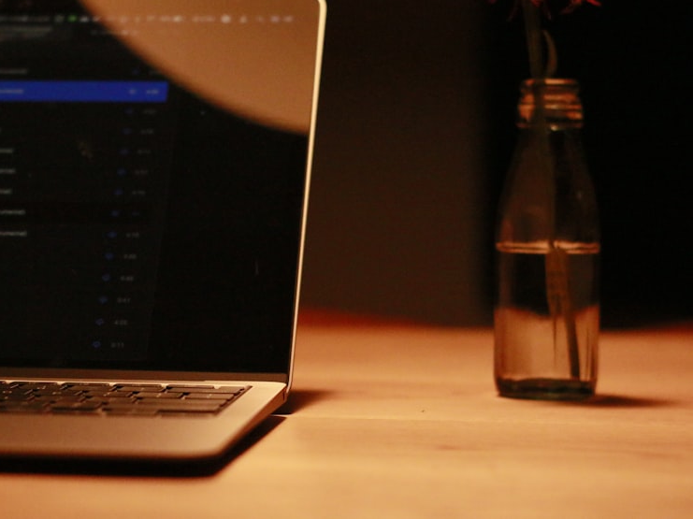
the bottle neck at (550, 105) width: 3.4cm
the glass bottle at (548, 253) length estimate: 17.1cm
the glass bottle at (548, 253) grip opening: 5.3cm
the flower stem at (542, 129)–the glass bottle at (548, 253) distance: 6.7cm
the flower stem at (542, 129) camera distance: 81.7cm
